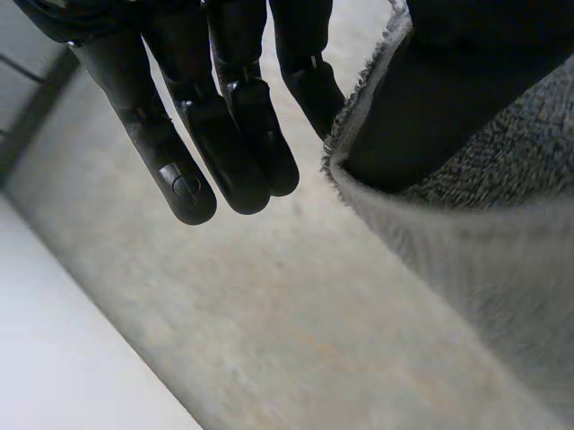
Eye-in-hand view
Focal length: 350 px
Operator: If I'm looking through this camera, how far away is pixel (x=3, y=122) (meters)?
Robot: 1.114
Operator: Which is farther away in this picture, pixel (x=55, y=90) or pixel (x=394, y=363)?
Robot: pixel (x=55, y=90)
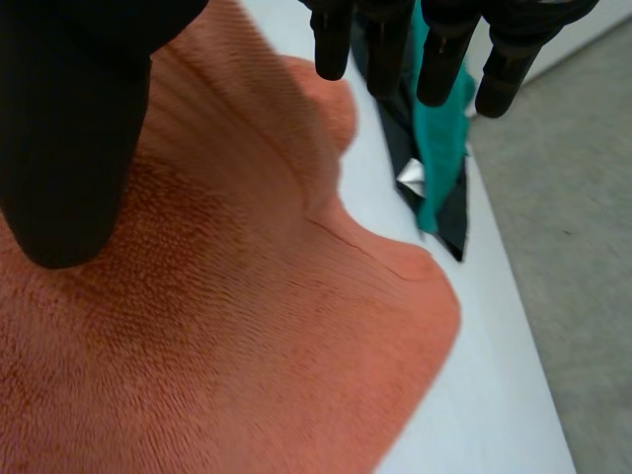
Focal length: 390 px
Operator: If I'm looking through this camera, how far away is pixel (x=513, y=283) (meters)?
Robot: 0.642
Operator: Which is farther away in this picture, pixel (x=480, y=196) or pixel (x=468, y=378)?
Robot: pixel (x=480, y=196)
